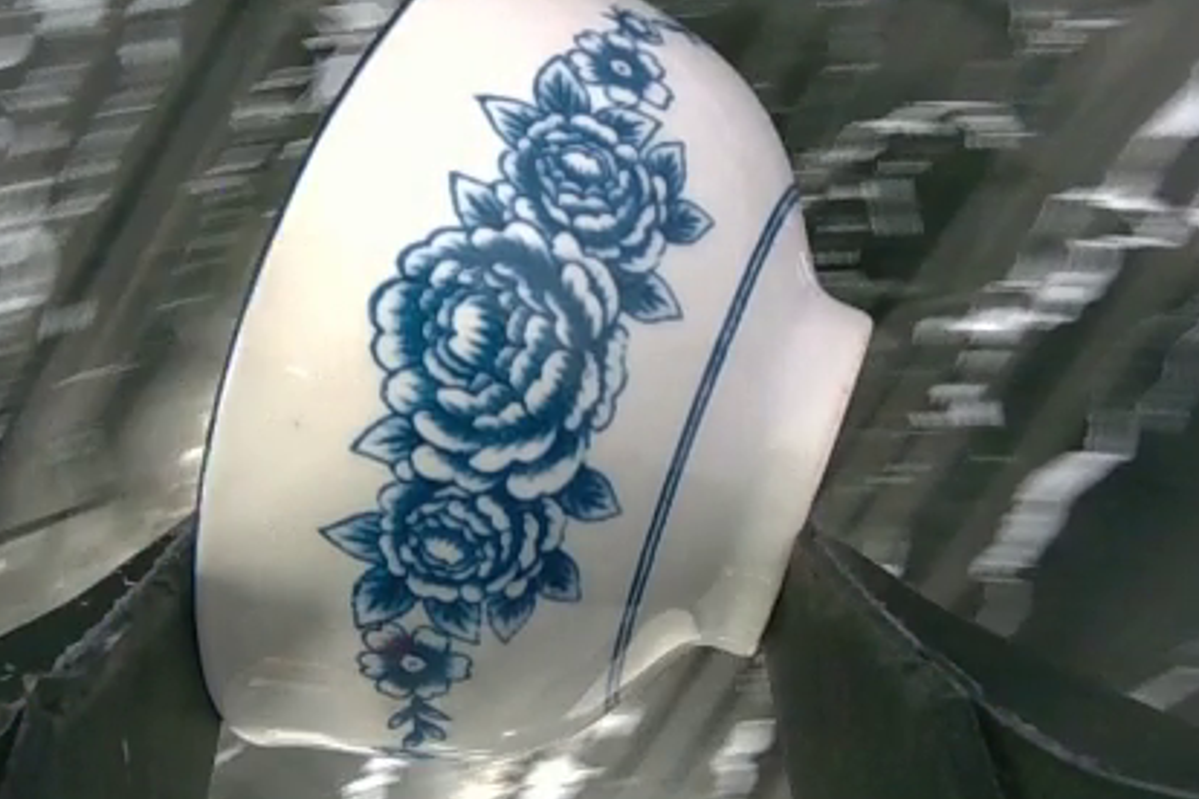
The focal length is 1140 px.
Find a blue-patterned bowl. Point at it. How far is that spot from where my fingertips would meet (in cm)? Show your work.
Where the fingertips would meet: pixel (501, 539), depth: about 14.9 cm
Blue-patterned bowl: pixel (545, 363), depth: about 11.1 cm
Forward = object depth - fingertip depth = 11.1 - 14.9 = -3.8 cm
Right of the fingertips: about 0.5 cm
Down from the fingertips: about -2.2 cm
Straight-line distance = sqrt(forward^2 + right^2 + down^2) = sqrt((-3.8)^2 + 0.5^2 + (-2.2)^2) = 4.4 cm
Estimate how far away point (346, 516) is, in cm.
11.3
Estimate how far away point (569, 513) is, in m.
0.115
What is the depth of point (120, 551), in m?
0.383
